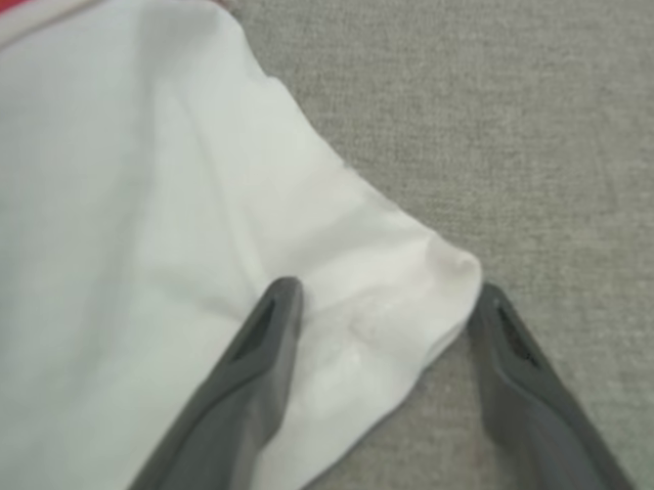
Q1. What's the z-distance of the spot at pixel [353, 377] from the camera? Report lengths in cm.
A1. Depth: 8.7 centimeters.

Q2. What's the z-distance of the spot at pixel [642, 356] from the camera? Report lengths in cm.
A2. Depth: 8.3 centimeters.

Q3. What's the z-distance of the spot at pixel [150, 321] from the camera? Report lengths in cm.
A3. Depth: 9.9 centimeters.

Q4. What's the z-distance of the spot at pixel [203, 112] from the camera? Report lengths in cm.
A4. Depth: 12.5 centimeters.

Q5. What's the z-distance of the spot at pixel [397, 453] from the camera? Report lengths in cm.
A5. Depth: 8.1 centimeters.

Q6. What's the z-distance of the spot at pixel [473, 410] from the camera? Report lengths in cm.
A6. Depth: 8.2 centimeters.

